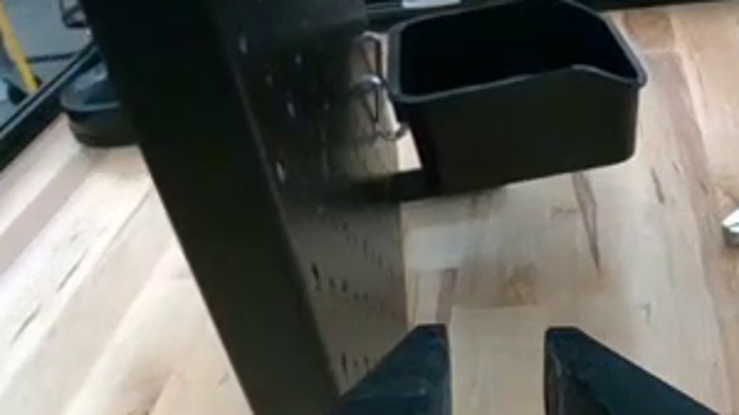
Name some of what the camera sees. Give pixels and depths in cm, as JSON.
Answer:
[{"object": "black bin", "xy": [517, 85], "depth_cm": 32.7}]

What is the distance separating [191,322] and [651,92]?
309mm

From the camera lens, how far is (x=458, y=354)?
34.5 cm

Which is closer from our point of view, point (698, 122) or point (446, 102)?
point (446, 102)

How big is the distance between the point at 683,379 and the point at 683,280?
6.1 cm

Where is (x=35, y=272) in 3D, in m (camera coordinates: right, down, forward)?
(-0.186, 0.037, 0.462)

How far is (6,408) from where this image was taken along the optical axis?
14.76 inches

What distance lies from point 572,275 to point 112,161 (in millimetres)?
338

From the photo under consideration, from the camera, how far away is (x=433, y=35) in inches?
15.87

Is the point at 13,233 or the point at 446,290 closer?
the point at 446,290

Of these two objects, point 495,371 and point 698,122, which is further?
point 698,122

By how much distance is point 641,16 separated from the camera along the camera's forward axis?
23.30 inches

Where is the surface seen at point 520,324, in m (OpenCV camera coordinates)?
(0.068, 0.052, 0.352)

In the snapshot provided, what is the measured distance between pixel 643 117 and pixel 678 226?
109 millimetres

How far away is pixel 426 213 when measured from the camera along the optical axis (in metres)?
0.44

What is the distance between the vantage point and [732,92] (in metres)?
0.47

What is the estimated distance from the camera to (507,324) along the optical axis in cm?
35.4

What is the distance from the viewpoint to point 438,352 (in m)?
0.10
